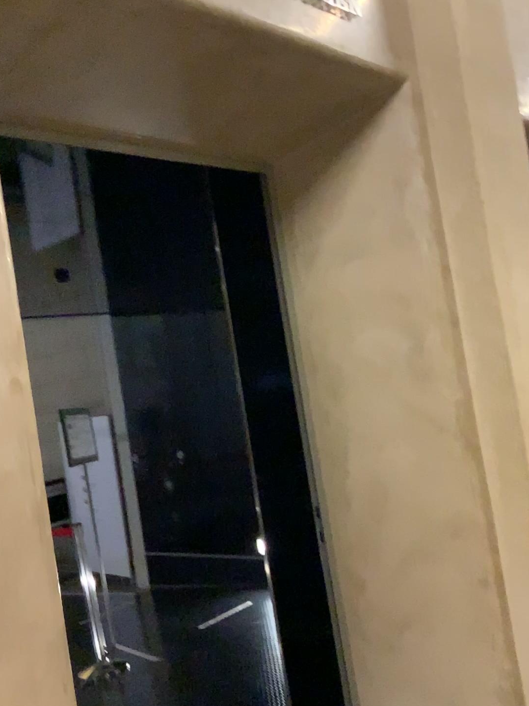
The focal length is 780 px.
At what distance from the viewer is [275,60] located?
2489 mm

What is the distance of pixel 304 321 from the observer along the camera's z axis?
127 inches

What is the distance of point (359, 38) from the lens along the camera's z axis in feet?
9.04

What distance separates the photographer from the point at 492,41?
313 cm

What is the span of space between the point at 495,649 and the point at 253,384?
1416 mm

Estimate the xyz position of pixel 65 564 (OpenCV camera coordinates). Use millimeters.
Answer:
(-414, 441, 1645)

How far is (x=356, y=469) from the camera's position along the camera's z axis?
315 cm

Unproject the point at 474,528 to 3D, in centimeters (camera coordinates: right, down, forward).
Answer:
(79, 66, 296)

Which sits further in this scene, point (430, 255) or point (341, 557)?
point (341, 557)

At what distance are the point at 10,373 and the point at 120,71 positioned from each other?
3.63 ft

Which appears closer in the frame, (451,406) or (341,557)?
(451,406)

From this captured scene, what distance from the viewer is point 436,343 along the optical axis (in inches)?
118

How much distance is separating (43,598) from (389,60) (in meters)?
2.25

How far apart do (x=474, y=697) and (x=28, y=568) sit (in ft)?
6.94

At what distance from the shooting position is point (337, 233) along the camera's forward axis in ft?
10.3

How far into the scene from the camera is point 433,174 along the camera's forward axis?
119 inches

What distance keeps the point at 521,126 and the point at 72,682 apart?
10.7 feet

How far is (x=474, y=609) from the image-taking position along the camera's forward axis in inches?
117

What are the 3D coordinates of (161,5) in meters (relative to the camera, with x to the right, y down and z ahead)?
(-0.27, -0.92, 2.06)

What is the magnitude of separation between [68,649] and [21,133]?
1.53m
